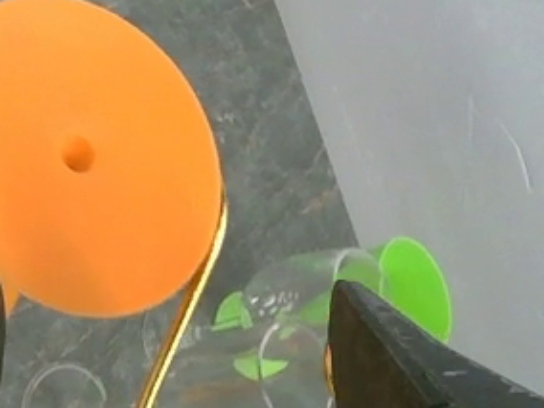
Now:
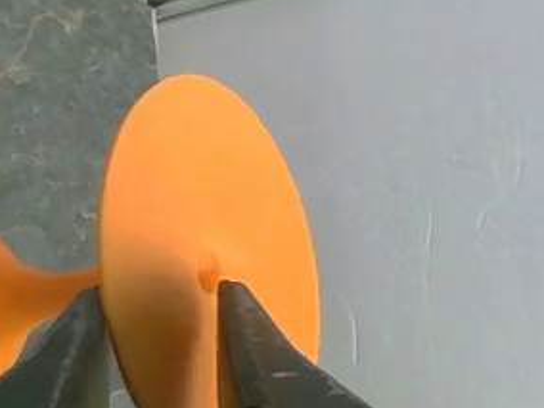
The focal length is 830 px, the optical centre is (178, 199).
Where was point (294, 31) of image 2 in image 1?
out of view
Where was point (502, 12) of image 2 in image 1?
out of view
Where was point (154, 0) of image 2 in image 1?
out of view
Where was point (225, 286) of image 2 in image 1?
moved
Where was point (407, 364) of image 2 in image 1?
out of view
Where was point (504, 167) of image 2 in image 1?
out of view
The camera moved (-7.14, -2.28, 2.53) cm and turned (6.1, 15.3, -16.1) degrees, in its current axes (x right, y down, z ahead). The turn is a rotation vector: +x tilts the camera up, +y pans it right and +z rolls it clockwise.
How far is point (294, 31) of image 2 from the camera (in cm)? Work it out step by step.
Match in image 1: out of view, so can't triangulate
Depth ≈ 82.5 cm
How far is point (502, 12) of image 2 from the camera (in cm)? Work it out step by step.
Match in image 1: out of view, so can't triangulate
Depth ≈ 72.7 cm
